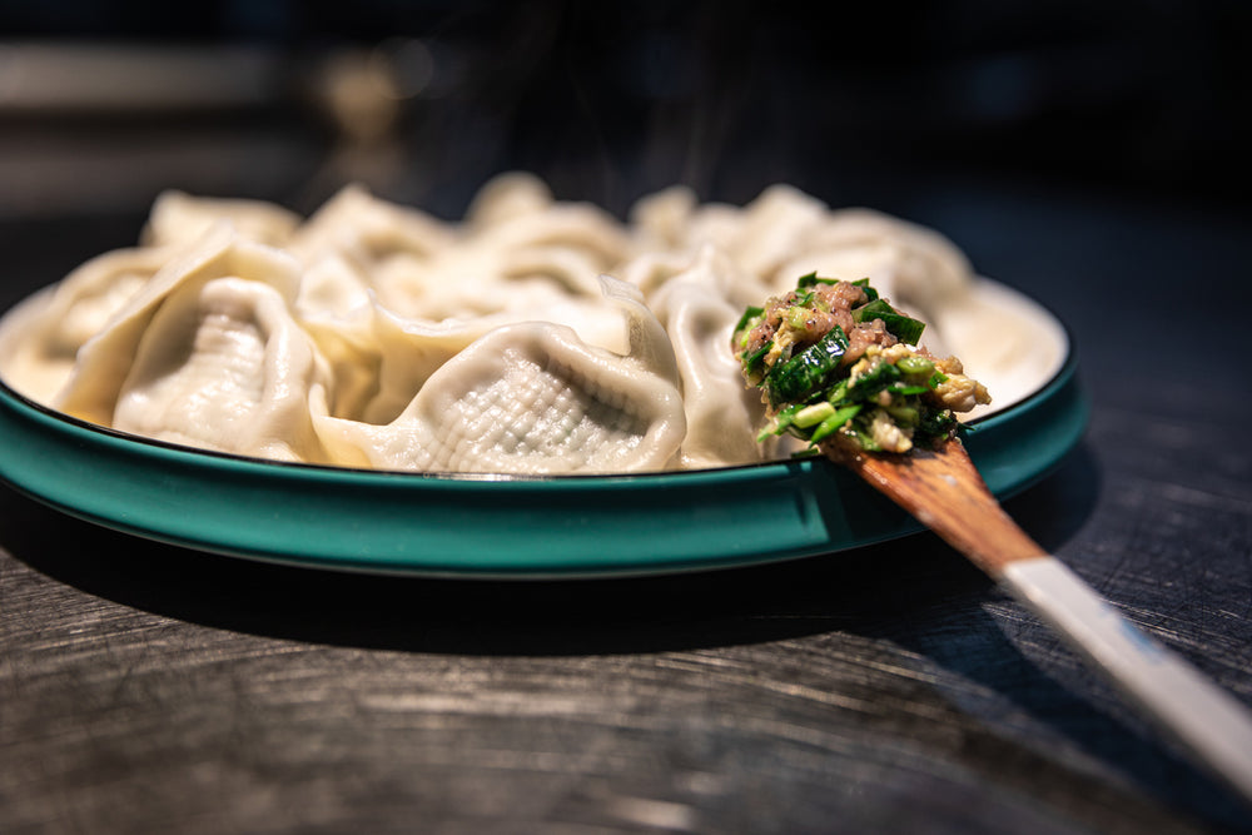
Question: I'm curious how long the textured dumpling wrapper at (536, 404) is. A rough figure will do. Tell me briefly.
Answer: It measures roughly 68 millimetres.

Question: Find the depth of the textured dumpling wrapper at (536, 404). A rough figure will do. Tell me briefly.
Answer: Depth: 265 millimetres.

